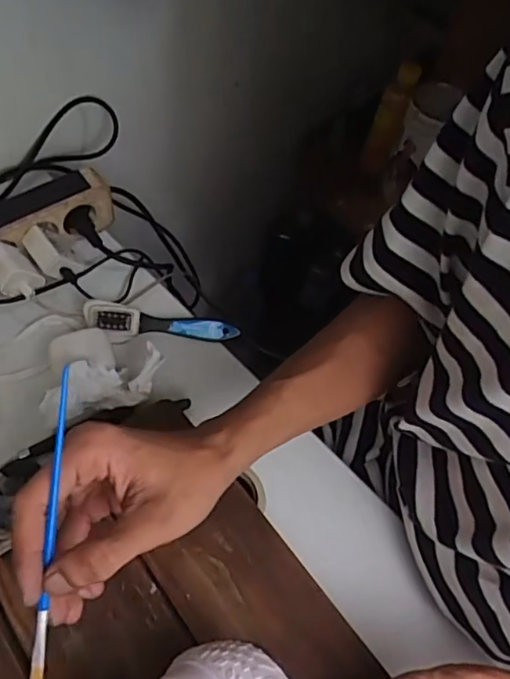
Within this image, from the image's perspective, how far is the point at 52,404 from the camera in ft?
1.53

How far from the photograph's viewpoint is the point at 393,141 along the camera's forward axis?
3.011 ft

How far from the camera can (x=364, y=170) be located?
0.96m

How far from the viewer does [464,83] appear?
2.785 feet

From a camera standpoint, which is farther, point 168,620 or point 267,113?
point 267,113

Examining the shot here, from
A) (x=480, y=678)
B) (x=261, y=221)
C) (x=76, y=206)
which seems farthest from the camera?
(x=261, y=221)

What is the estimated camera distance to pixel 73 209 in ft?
1.95

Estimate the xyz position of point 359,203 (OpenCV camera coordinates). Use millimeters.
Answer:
(177, -230, 996)

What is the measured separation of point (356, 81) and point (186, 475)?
89.4 centimetres

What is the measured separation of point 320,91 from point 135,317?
2.129 ft

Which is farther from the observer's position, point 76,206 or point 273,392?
point 76,206

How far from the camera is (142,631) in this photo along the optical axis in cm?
38.3

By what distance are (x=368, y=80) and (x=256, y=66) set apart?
0.744 feet

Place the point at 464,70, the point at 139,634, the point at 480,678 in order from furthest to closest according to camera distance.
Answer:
1. the point at 464,70
2. the point at 139,634
3. the point at 480,678

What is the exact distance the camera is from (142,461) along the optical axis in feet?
1.02

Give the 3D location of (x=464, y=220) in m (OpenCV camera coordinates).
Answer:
(0.128, -0.073, 0.363)

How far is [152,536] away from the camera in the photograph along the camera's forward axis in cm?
30.1

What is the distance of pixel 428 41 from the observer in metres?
1.02

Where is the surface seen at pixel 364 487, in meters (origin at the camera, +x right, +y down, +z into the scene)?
(0.096, 0.130, 0.511)

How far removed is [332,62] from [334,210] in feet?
0.78

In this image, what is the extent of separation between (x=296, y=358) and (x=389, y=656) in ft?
0.74

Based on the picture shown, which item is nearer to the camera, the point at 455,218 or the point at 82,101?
the point at 455,218
